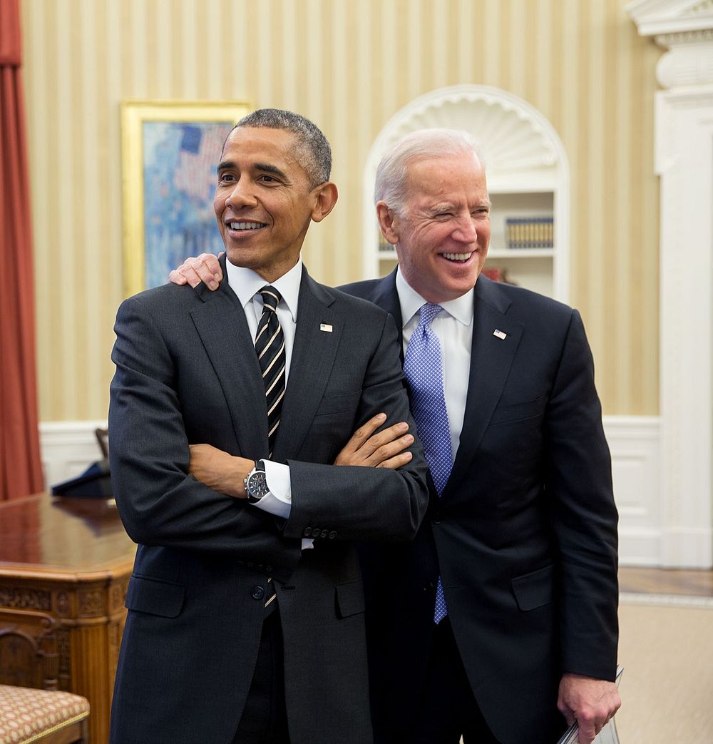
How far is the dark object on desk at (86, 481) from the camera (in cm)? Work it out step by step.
Opposite edges: (51, 491), (112, 483)
Real size ≈ 27.6 cm
Apparent size = sqrt((112 - 51)^2 + (491 - 483)^2) = 62 px
Focal length ≈ 960 px
Distance = focal length * real size / apparent size = 960 * 27.6 / 62 = 427.4 cm
